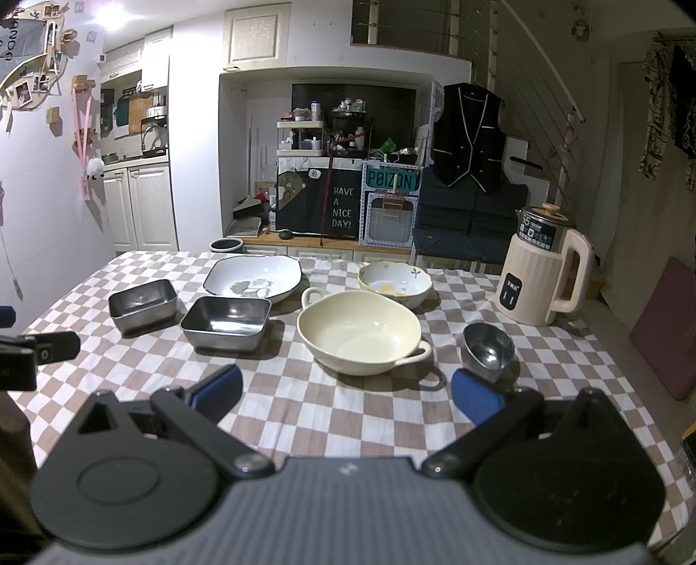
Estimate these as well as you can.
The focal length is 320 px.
Depth comparison of the spot at (620, 242) and the spot at (432, 95): the farther is the spot at (620, 242).
Straight-line distance, the spot at (397, 196) to the spot at (102, 134): 2.95 m.
Checking the spot at (193, 320) against the spot at (102, 134), the farther from the camera turns out to be the spot at (102, 134).
Depth comparison of the spot at (329, 17) and the spot at (262, 123): the farther is the spot at (262, 123).
In camera coordinates, the spot at (397, 196) has a depth of 2.10 m.
In the real scene, the spot at (262, 123) and the spot at (329, 17) are separated by 1.05 m, point to point.
